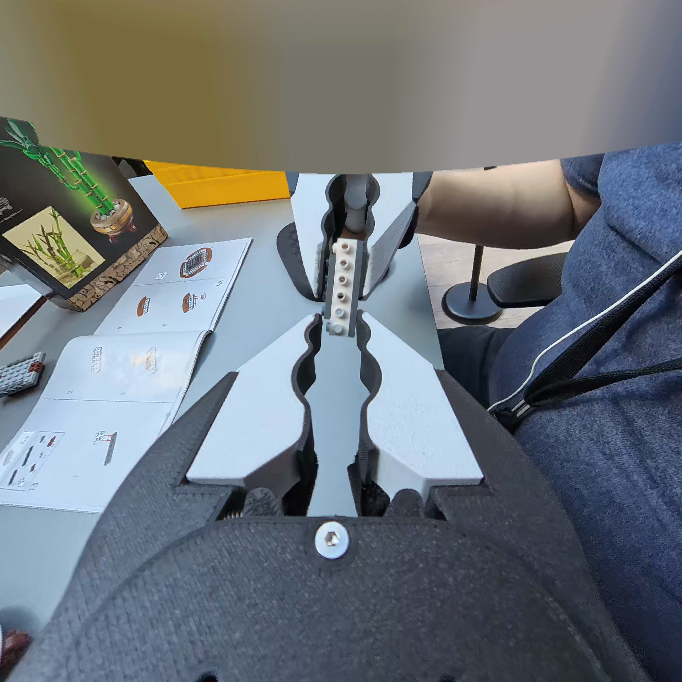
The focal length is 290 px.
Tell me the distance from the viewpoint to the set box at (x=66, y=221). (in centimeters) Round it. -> 38
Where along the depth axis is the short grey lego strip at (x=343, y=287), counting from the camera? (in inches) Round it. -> 5
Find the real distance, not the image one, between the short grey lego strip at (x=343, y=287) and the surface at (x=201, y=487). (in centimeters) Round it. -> 10
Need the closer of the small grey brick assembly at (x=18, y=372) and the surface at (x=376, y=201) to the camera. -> surface at (x=376, y=201)
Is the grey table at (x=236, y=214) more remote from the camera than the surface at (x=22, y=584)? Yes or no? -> yes
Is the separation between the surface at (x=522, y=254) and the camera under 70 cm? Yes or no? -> no
